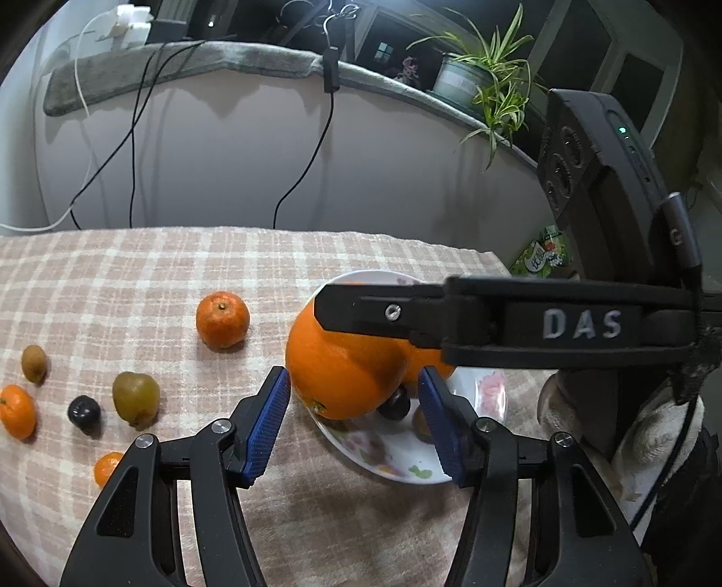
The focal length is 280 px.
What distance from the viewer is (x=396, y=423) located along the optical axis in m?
0.181

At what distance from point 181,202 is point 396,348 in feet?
1.364

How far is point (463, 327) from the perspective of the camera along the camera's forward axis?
5.2 cm

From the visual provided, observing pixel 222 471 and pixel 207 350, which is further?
pixel 207 350

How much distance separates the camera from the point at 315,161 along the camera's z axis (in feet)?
1.279

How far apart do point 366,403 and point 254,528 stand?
0.101 m

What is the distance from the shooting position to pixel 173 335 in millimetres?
169

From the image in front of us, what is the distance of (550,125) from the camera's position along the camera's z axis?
0.082 metres

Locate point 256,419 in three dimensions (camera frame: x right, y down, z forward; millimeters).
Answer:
(-32, 38, 79)

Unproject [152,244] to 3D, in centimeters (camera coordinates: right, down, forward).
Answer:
(-19.7, -5.4, 21.2)

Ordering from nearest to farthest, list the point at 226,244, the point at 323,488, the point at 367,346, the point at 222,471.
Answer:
the point at 222,471, the point at 367,346, the point at 323,488, the point at 226,244

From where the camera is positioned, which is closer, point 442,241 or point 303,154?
point 303,154

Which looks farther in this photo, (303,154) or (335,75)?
(303,154)

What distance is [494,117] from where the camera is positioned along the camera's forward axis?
0.295 metres

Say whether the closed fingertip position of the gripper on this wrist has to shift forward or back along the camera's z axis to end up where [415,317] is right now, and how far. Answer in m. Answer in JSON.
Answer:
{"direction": "back", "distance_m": 0.057}

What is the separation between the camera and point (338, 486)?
0.141m

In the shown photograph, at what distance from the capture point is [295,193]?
1.384 feet

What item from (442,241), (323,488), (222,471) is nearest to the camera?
(222,471)

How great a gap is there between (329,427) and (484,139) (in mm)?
531

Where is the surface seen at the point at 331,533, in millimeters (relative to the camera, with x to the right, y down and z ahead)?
(-14, 135, 118)

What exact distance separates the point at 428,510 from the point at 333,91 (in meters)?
0.431

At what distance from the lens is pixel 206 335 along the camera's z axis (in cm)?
16.2

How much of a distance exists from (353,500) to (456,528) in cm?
8.2

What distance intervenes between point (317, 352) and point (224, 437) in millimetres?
55

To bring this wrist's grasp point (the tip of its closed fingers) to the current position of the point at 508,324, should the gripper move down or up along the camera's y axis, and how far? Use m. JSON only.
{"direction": "up", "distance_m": 0.030}

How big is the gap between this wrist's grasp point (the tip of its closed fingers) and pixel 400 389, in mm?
63

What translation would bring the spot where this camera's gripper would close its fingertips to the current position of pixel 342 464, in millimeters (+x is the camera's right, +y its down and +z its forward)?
(-8, 69, 22)
